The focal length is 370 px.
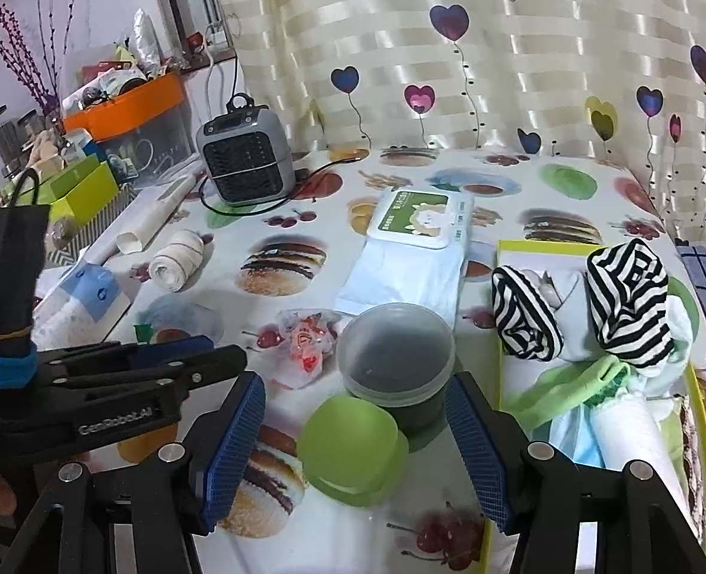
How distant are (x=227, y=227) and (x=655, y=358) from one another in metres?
0.48

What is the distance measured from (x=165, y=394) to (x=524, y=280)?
0.695 feet

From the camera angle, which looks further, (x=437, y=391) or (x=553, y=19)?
(x=553, y=19)

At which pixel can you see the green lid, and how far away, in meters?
[352,447], 0.167 meters

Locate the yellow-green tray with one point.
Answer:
(702, 423)

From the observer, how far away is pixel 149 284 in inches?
15.85

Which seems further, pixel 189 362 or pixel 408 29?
pixel 408 29

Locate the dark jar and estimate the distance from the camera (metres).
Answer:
(395, 358), 0.205 metres

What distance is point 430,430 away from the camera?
0.745 feet

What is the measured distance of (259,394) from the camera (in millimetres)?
113

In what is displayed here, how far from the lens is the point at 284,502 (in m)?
0.20

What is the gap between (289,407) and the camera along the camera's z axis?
256mm

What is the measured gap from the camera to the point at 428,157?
1.759 feet

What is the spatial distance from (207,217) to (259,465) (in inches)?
15.27

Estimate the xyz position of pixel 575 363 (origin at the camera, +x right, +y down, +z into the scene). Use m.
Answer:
(0.161, 0.056, 0.228)

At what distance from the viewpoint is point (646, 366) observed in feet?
0.53

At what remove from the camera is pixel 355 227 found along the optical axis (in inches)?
16.42

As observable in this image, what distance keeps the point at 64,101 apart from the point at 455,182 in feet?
2.70

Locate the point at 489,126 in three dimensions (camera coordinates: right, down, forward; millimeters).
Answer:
(231, -270, 549)

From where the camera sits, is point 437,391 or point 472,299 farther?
point 472,299
